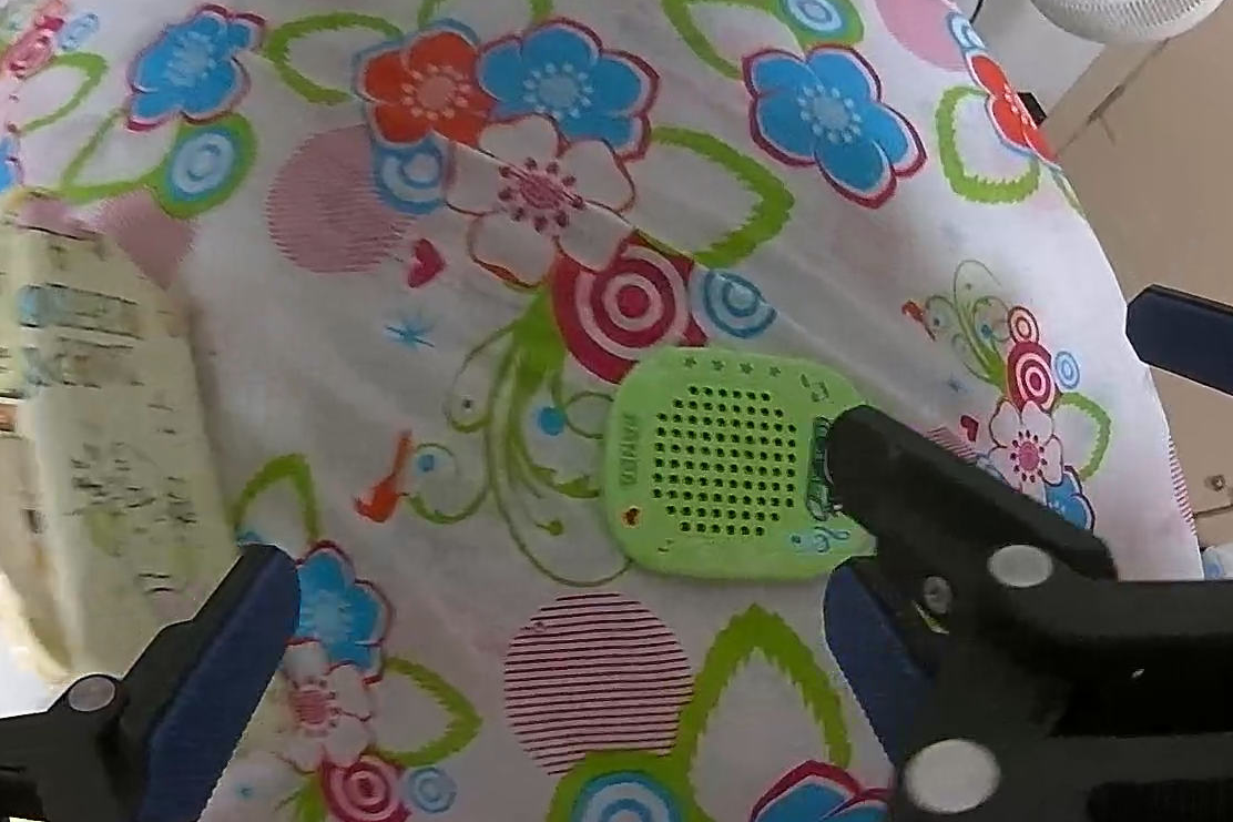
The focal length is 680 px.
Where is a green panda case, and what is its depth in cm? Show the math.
Location: (713, 437)
Endpoints: (736, 578), (743, 354)
Size in pixels = sqrt((743 - 736)**2 + (578 - 354)**2) = 224 px
Real size ~ 7.1 cm
Depth = focal length * real size / size in pixels = 680 * 7.1 / 224 = 21.6 cm
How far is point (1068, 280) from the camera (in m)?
0.237
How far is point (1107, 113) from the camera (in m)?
0.896
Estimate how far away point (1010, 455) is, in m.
0.214
